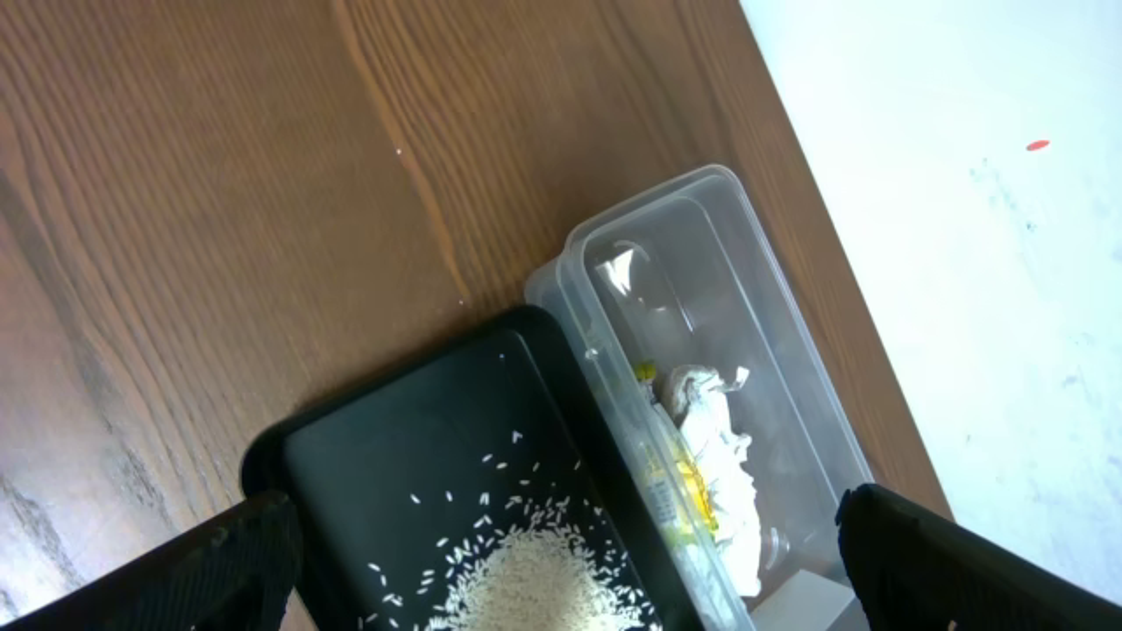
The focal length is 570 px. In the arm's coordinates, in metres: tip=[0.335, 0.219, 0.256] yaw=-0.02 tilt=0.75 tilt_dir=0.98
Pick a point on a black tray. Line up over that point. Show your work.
Black tray: at (395, 444)
Going straight down, the gripper lands at: (355, 436)
Error right in the image ≈ 0.023 m
Error up in the image ≈ -0.005 m
Image right, in the arm's axes = (cos(yaw), sin(yaw)) = (cos(-0.02), sin(-0.02)) = (1.000, -0.020)
Image up, in the arm's axes = (-sin(yaw), cos(yaw)) = (0.020, 1.000)
Move = error right * image right + error up * image up = 0.023 * (1.000, -0.020) + (-0.005) * (0.020, 1.000) = (0.023, -0.005) m
Goal = tip + move = (0.335, 0.219) + (0.023, -0.005) = (0.358, 0.214) m
Distance to move = sqrt(0.023^2 + (-0.005)^2) = 0.024 m
Already lined up (within 0.02 m)? 0.024 >= 0.02, so no
